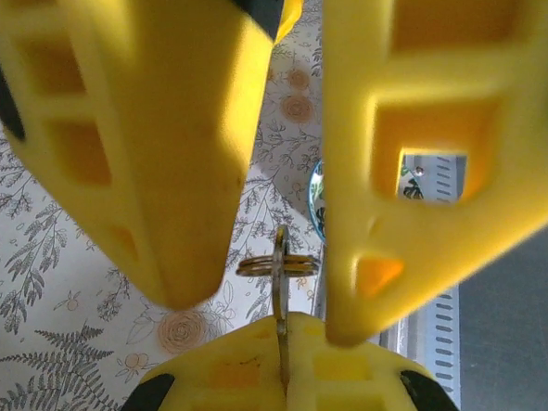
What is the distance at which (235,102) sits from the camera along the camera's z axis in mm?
74

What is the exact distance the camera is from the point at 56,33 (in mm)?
48

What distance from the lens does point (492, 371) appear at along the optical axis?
0.359 metres

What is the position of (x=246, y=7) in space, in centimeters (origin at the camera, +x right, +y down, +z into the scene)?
(-0.6, -4.2, 7.6)

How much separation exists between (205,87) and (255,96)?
0.81 inches

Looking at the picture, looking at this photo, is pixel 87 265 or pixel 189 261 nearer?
pixel 189 261

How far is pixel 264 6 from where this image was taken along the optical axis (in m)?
0.084

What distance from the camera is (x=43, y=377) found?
278 millimetres

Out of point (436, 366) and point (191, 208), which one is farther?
point (436, 366)

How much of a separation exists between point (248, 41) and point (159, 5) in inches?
1.13

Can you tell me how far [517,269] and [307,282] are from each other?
25.4cm

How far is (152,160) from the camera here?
5.3 cm

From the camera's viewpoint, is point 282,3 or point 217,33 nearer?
point 217,33

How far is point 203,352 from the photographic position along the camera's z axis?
0.073 m

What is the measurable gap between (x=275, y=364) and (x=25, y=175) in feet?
1.124

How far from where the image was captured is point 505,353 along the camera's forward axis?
36.9cm

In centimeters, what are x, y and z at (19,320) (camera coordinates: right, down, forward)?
(-20.0, 9.1, 28.7)
